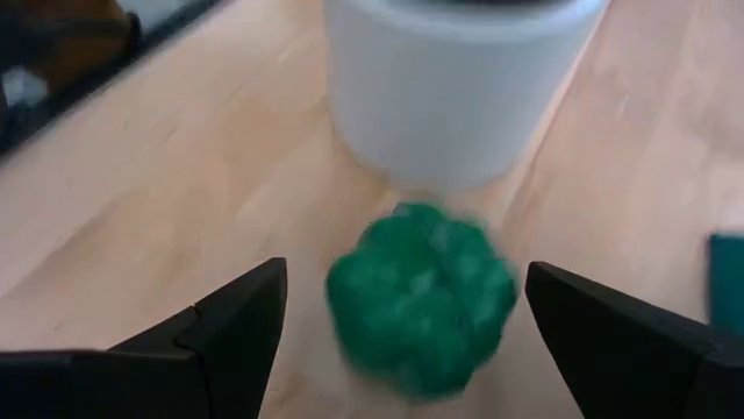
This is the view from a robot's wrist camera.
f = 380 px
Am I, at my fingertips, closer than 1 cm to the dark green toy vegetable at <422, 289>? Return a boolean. false
